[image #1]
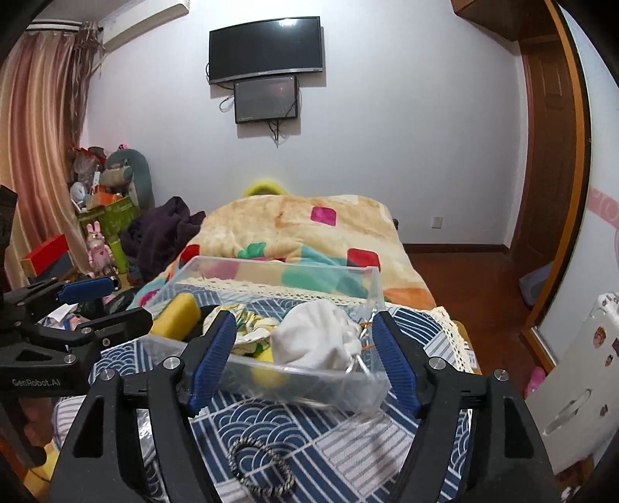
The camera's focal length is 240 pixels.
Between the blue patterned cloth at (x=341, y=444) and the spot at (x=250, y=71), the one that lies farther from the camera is the spot at (x=250, y=71).
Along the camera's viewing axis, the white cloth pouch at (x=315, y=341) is 18.6 cm out.
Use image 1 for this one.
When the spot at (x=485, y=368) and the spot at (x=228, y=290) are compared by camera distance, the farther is the spot at (x=485, y=368).
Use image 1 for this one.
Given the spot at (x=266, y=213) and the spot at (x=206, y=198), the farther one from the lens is the spot at (x=206, y=198).
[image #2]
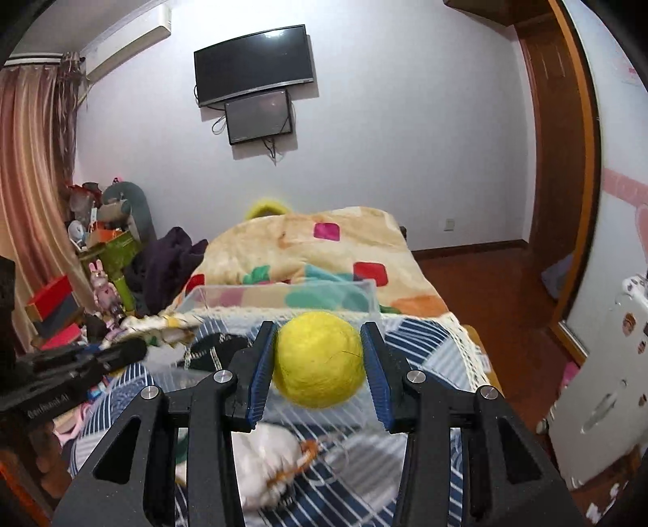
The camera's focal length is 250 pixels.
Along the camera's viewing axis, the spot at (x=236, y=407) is 6.5 cm out.
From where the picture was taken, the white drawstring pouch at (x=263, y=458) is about 13.7 cm away.
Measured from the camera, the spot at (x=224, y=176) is 146.6 cm away.
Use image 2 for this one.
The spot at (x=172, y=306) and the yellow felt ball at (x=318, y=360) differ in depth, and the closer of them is the yellow felt ball at (x=318, y=360).
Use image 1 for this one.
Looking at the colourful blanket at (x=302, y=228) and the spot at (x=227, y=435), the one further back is the colourful blanket at (x=302, y=228).
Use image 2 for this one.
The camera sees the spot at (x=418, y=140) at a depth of 136.9 cm.
